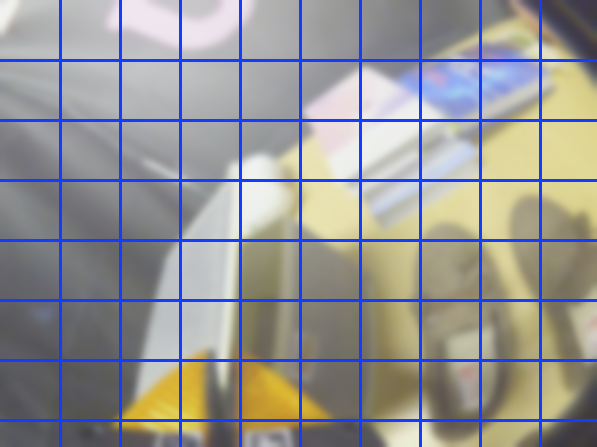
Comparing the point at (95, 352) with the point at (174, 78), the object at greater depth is the point at (174, 78).
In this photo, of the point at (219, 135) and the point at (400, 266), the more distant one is the point at (219, 135).
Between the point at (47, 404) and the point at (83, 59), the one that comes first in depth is the point at (47, 404).
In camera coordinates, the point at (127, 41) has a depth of 48.8 cm.
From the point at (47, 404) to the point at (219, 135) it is 86.8 cm.
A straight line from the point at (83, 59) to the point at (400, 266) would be 87.6 cm long.
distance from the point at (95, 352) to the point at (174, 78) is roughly 76.9 cm
